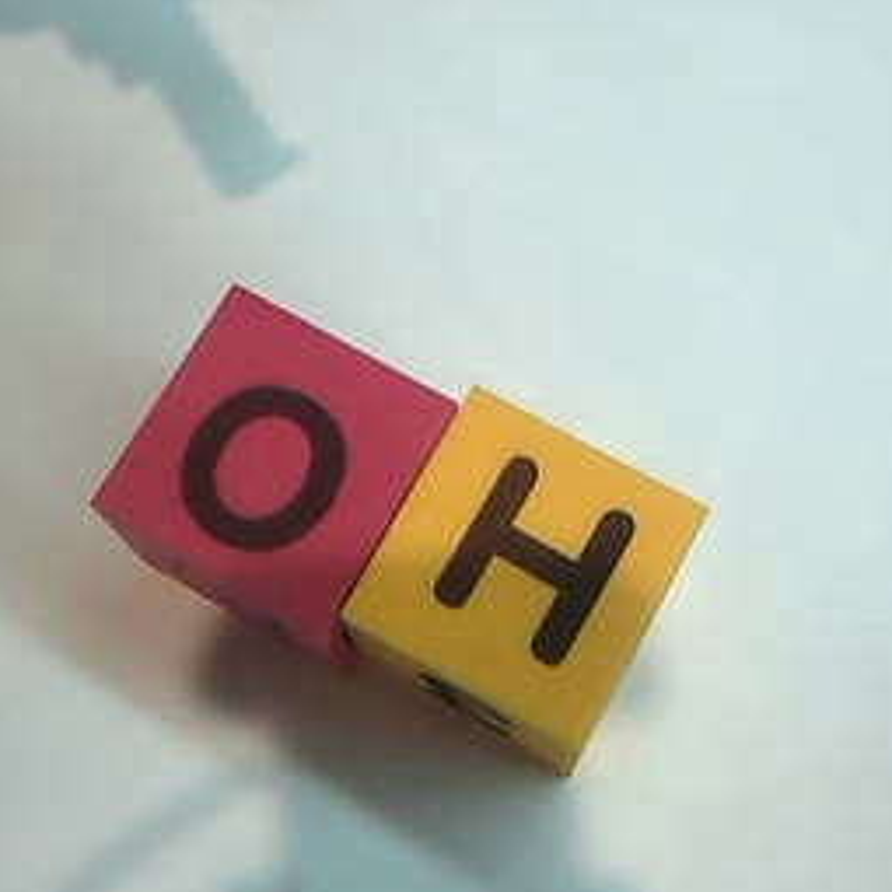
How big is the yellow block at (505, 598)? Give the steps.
Actual size ≈ 5.3 cm
Edges: (451, 700), (589, 444)
Size in the image = √((589 − 451)² + (700 − 444)²) = 291 px
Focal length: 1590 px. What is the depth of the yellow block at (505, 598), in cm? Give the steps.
Distance from the camera = focal length × actual size / size in the image = 1590 × 5.3 / 291 = 29.0 cm
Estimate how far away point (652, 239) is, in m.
0.363
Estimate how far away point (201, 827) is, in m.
0.322
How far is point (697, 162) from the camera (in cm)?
36.9
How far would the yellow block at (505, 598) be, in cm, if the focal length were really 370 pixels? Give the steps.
Distance from the camera = focal length × actual size / size in the image = 370 × 5.3 / 291 = 6.7 cm
